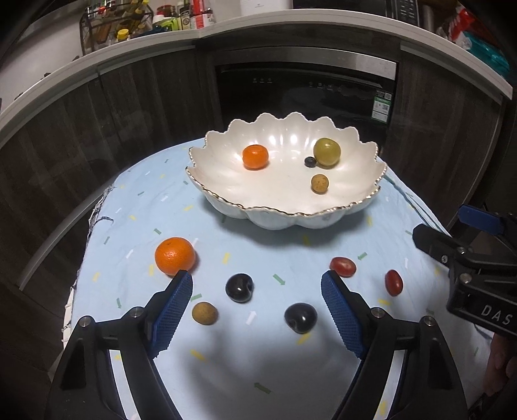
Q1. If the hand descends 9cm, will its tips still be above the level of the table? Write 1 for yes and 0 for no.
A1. 0

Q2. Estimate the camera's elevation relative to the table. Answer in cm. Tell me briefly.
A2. It's 19.1cm up.

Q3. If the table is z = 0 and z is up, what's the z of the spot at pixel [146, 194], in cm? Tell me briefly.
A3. Its height is 0.0cm.

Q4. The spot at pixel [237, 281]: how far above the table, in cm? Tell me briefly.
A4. Its height is 2.0cm.

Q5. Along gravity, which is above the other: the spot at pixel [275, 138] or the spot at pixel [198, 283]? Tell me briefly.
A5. The spot at pixel [275, 138] is higher.

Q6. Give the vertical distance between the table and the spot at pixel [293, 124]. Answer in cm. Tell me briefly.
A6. It's 5.2cm up.

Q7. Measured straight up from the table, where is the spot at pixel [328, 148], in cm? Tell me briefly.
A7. It's 4.7cm up.

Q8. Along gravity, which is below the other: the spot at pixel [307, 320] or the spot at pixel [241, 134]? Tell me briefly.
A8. The spot at pixel [307, 320] is lower.

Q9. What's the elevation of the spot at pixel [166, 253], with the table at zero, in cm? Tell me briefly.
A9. It's 3.2cm up.

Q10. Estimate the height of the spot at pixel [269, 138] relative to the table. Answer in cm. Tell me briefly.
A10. It's 3.0cm up.

